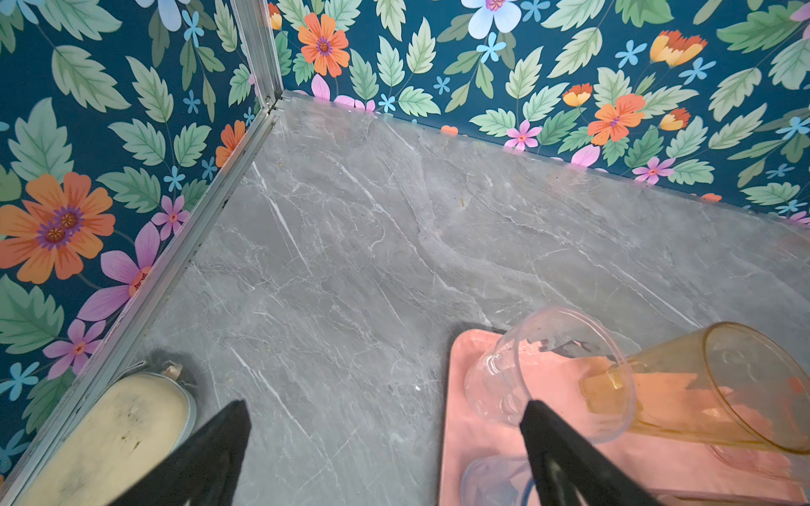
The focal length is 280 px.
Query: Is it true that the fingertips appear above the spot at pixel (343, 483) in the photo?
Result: yes
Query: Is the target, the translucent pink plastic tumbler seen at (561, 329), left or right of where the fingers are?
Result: right
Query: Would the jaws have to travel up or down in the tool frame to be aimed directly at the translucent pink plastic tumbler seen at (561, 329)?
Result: down
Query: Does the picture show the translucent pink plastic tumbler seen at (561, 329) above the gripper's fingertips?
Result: yes
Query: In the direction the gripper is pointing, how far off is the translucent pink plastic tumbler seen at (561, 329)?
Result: around 4.7 inches
